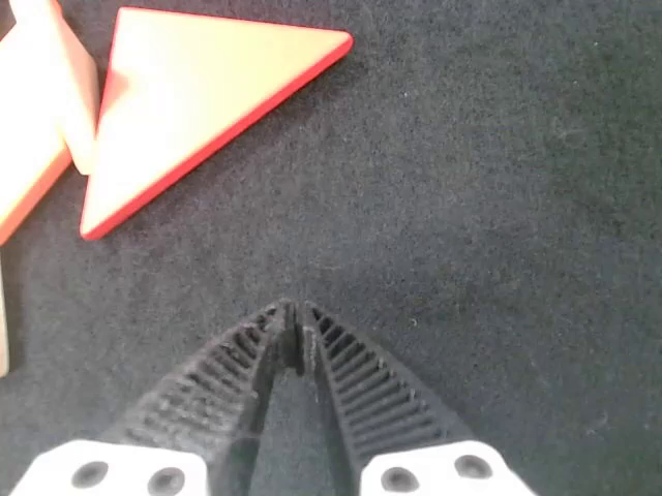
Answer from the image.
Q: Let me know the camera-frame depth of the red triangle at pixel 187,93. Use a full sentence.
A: From the lens, the red triangle at pixel 187,93 is about 0.139 m away.
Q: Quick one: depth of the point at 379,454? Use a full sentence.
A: Measured from the camera, the point at 379,454 is 0.082 m away.
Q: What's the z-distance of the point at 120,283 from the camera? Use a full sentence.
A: The z-distance from the camera to the point at 120,283 is 0.141 m.
